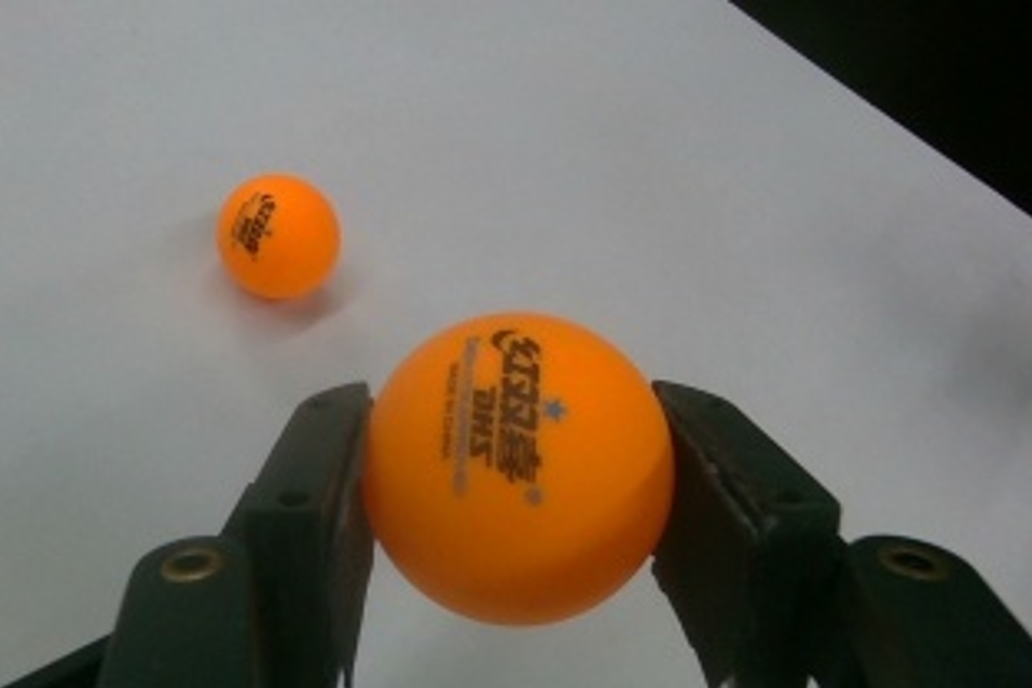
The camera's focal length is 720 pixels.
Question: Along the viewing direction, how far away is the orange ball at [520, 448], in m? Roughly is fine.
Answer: Roughly 0.07 metres

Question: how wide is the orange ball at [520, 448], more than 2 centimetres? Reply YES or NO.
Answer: YES

